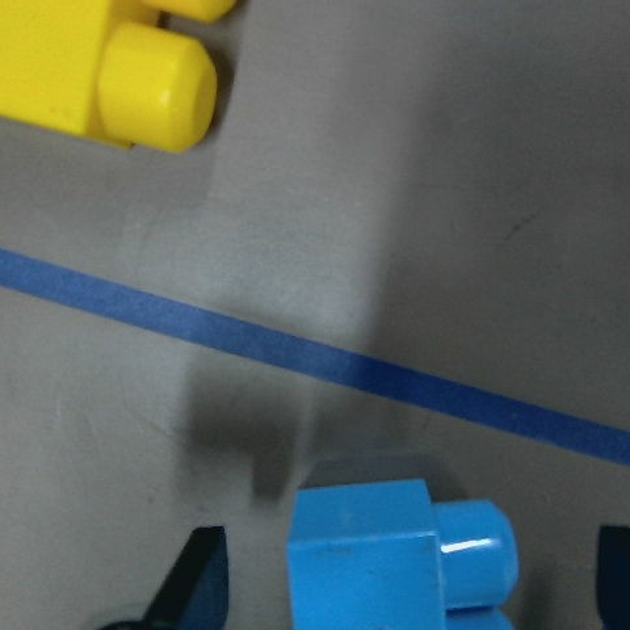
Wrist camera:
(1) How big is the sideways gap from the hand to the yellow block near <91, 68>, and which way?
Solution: Left by 3 inches
